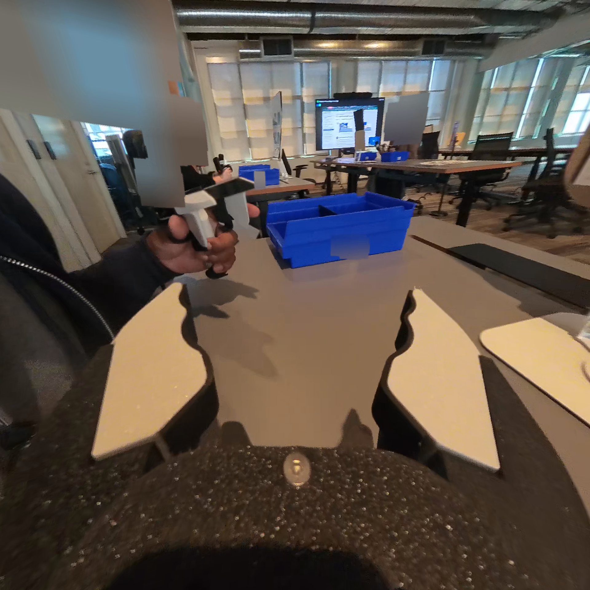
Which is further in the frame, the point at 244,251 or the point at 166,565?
the point at 244,251

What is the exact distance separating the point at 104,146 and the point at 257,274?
15.043 feet

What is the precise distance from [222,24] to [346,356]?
5643mm

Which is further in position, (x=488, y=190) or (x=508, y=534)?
(x=488, y=190)

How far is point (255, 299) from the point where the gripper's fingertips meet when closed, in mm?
290

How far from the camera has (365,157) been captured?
133.39 inches

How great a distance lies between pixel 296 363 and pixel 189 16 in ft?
18.30

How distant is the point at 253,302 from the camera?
0.42 m

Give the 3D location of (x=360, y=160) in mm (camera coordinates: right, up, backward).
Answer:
(912, 1856, -3424)

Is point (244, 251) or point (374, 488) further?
point (244, 251)

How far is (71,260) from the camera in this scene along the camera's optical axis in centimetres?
253.1

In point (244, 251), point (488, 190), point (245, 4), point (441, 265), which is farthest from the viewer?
point (488, 190)

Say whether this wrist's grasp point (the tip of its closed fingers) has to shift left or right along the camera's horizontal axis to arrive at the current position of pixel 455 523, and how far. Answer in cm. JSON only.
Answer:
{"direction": "right", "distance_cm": 2.7}

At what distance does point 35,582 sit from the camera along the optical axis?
39 mm

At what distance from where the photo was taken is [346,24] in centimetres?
415.5

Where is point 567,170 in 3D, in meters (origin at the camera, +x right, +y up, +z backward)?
(0.320, 0.146, -0.290)

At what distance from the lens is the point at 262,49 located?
490.2cm

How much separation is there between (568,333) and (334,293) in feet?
0.97

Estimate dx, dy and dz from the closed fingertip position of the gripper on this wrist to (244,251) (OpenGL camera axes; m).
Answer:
(-0.131, 0.105, -0.495)

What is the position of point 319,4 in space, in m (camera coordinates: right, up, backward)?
(0.390, 4.587, -3.904)

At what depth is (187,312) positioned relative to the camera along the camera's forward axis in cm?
9.8

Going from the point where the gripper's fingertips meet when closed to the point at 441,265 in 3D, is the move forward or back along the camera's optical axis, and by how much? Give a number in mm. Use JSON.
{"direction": "forward", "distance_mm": 350}

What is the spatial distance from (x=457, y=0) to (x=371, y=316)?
643.7 cm

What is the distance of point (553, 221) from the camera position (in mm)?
2703

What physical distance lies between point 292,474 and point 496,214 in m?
4.53

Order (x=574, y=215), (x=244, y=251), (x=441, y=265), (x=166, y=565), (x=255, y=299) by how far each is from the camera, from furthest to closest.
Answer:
(x=574, y=215) → (x=244, y=251) → (x=441, y=265) → (x=255, y=299) → (x=166, y=565)

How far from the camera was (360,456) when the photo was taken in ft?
0.17
